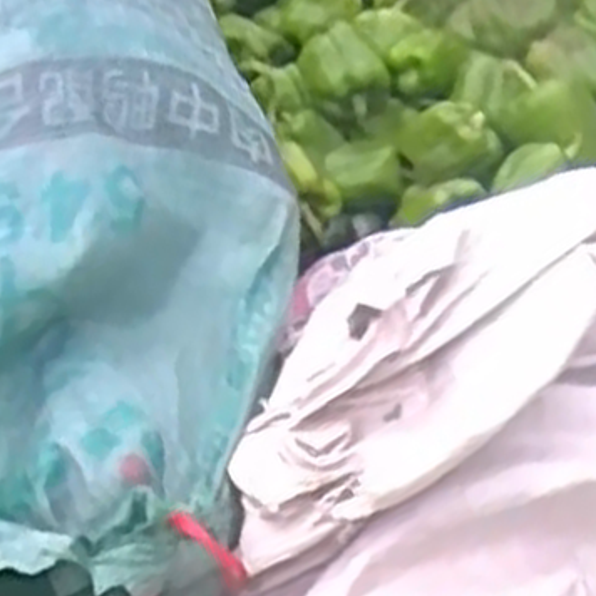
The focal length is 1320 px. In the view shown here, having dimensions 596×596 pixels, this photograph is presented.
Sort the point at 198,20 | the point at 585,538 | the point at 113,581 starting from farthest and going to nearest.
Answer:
the point at 198,20 > the point at 585,538 > the point at 113,581

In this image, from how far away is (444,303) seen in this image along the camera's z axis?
31.80 inches

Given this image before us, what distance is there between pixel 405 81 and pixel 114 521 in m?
0.55

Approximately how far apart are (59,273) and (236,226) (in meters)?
0.13

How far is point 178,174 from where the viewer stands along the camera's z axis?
90.7 cm

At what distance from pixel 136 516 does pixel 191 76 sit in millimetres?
334

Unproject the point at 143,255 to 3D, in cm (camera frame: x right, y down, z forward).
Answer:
(-10.4, -2.9, 88.3)

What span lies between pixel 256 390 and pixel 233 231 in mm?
113

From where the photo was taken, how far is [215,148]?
0.92m

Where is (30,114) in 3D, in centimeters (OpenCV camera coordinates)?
(-17.9, -12.2, 86.9)

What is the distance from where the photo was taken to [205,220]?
0.90m

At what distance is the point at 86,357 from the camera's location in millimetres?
852

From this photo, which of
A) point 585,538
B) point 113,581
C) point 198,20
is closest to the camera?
point 113,581

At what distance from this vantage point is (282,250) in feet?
3.00

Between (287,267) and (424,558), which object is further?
(287,267)

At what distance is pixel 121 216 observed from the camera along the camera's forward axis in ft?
2.87

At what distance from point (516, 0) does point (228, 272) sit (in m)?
0.49

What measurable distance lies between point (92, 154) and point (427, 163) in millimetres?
332

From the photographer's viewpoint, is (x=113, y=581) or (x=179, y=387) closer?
(x=113, y=581)

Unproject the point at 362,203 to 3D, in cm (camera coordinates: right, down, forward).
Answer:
(5.4, -8.0, 111.6)

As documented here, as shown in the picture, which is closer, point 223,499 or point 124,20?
point 223,499

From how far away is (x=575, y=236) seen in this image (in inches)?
33.07

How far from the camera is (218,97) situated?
93.7 centimetres
